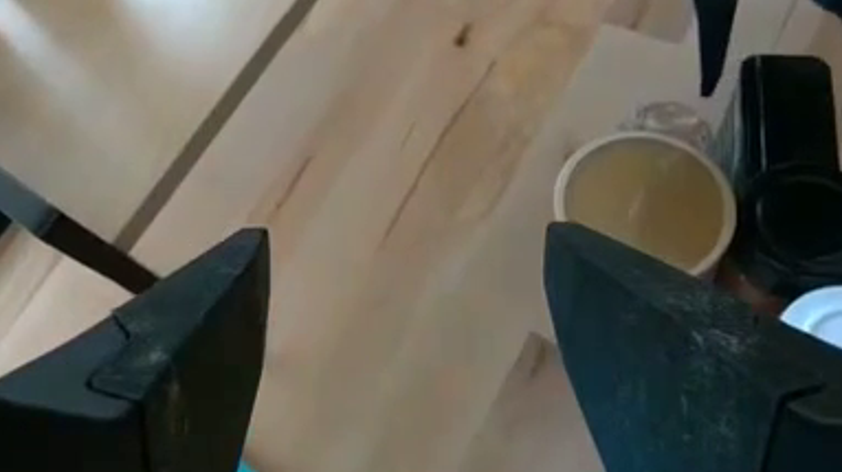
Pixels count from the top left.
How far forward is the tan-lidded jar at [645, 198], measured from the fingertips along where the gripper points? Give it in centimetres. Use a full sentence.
Counting only the direction the gripper points, the tan-lidded jar at [645, 198] is ahead of the jaw tips by 12.9 cm.
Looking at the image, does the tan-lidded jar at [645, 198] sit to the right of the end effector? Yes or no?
Yes.
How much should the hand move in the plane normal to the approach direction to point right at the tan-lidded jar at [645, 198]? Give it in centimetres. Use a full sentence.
To center the tan-lidded jar at [645, 198] on the tool axis, the gripper moves 9.8 cm to the right and 5.1 cm down.
